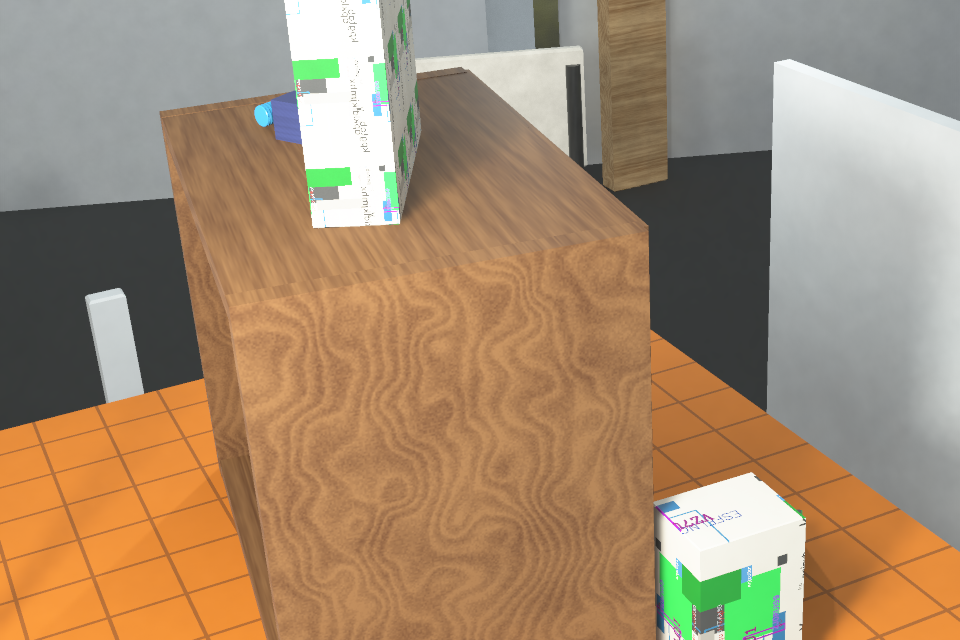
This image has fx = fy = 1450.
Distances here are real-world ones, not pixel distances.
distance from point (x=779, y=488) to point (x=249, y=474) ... 42.6 cm.
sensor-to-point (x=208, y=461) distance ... 124.1 cm.
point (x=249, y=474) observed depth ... 118.6 cm.
